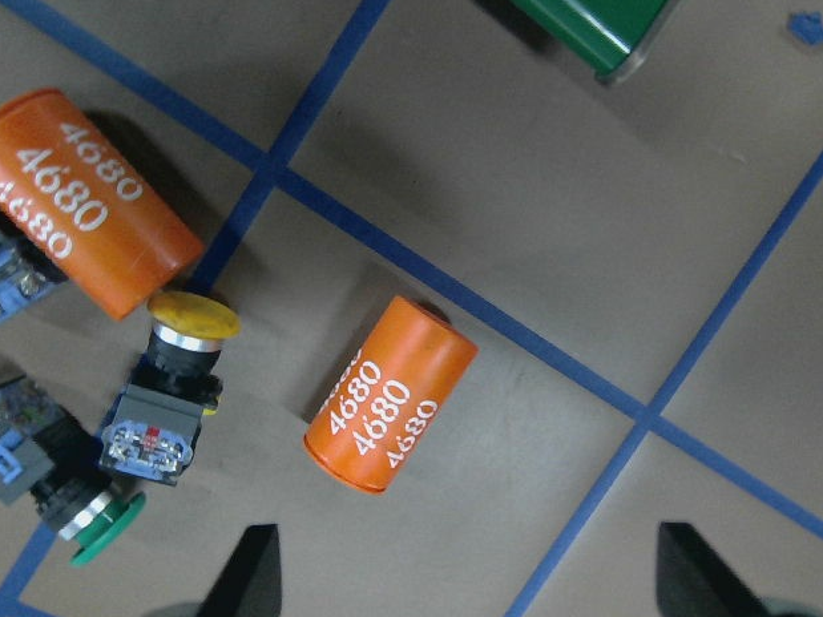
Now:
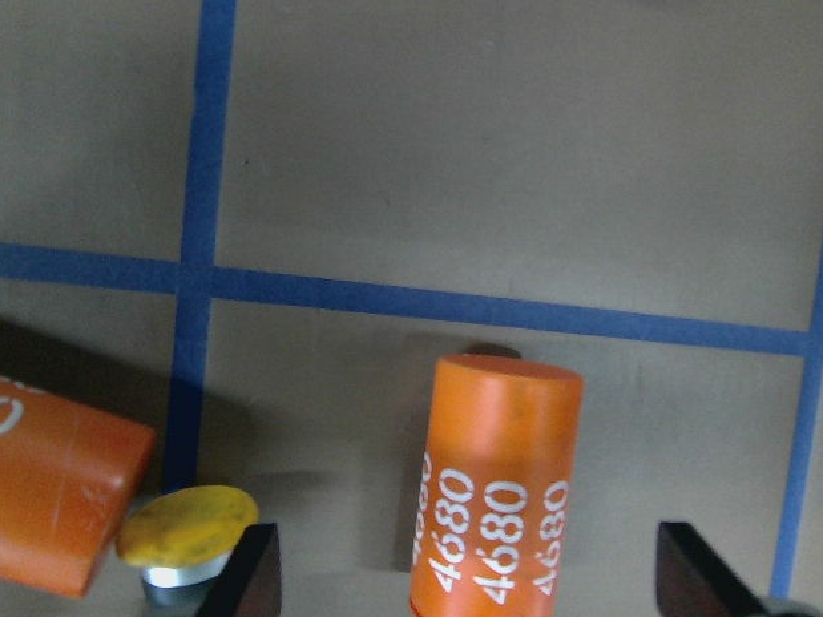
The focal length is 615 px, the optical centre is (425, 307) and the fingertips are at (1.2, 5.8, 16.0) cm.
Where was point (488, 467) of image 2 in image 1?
[395, 370]
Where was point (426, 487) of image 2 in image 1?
[350, 368]
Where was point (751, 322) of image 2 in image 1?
[612, 380]
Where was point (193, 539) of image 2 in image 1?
[199, 321]
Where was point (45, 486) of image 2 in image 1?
[136, 245]
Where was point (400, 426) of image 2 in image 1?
[351, 328]
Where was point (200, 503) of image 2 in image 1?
[208, 306]
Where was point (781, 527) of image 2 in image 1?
[566, 526]
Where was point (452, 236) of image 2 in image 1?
[445, 225]
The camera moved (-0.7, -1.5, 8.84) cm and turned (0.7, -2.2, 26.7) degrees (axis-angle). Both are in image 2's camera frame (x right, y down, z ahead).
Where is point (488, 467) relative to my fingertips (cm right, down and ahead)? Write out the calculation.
Same point in image 1: (395, 370)
Lens distortion: small
Corrected for the turn = (395, 370) rotated by (-0.7, 2.2, -26.7) degrees = (451, 379)
Parallax in y = 379 - 467 = -88 px
Pixels from centre = 379 - 307 = 72 px
Depth = (focal length * move down - pixels from centre * move ahead) / parallax = (615 * (-1.5) - 72 * 8.84) / (-88) = (-922.5 - 636.48) / (-88) = -1558.98 / (-88) = 17.7 cm
Right of the camera = (x - centre x) * depth / focal length = (488 - 425) * 17.7 / 615 = 1.8 cm
Down from the camera = (y - centre y) * depth / focal length = (467 - 307) * 17.7 / 615 = 4.6 cm
From the fingertips = (right, down, depth) - fingertips = (1.8, 4.6, 17.7) - (1.2, 5.8, 16.0) = (0.6, -1.2, 1.7) cm
Would closing now pinch that exact spot? no
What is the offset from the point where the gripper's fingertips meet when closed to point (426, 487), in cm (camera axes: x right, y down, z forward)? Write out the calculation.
Same point in image 1: (350, 368)
Lens distortion: small
Corrected for the turn = (350, 368) rotated by (-0.7, 2.2, -26.7) degrees = (410, 397)
Parallax in y = 397 - 487 = -90 px
Pixels from centre = 397 - 307 = 90 px
Depth = (focal length * move down - pixels from centre * move ahead) / parallax = (615 * (-1.5) - 90 * 8.84) / (-90) = (-922.5 - 795.6) / (-90) = -1718.1 / (-90) = 19.1 cm
Right of the camera = (x - centre x) * depth / focal length = (426 - 425) * 19.1 / 615 = 0.0 cm
Down from the camera = (y - centre y) * depth / focal length = (487 - 307) * 19.1 / 615 = 5.6 cm
From the fingertips = (right, down, depth) - fingertips = (0.0, 5.6, 19.1) - (1.2, 5.8, 16.0) = (-1.2, -0.2, 3.1) cm
Would closing now pinch that exact spot? no
